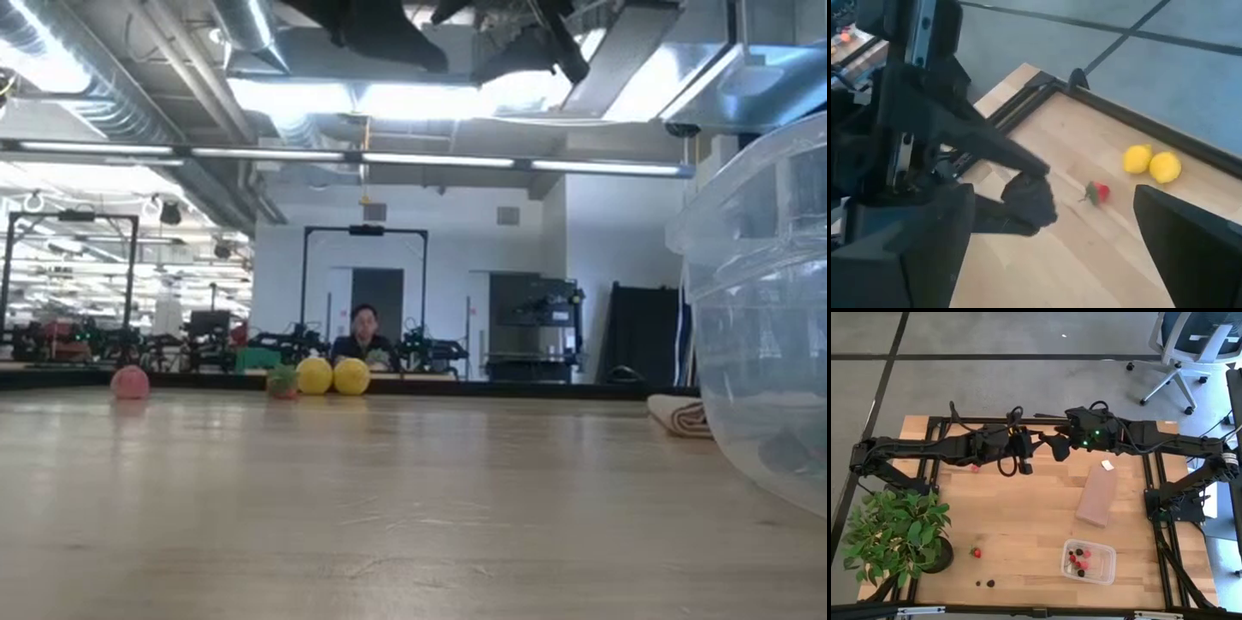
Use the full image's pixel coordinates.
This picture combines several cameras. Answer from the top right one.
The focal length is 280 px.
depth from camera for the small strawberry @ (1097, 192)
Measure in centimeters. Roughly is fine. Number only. 45
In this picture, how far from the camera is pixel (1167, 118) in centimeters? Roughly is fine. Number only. 164
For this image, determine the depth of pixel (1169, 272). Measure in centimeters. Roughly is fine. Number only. 8
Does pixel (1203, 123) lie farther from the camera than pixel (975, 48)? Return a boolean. False
